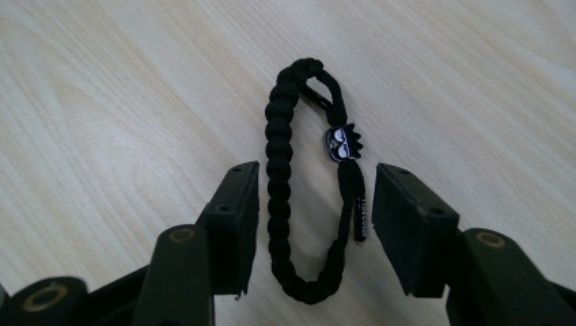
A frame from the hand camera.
**Question:** What would you say the width of the small charm at pixel (343, 146) is? Report lengths in cm.
**Answer:** 1.3 centimetres.

